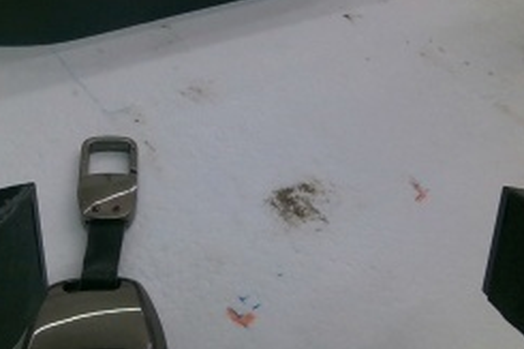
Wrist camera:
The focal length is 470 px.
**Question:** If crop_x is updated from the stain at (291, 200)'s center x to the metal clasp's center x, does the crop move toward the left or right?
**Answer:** left

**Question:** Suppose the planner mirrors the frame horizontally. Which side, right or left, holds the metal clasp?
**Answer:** right

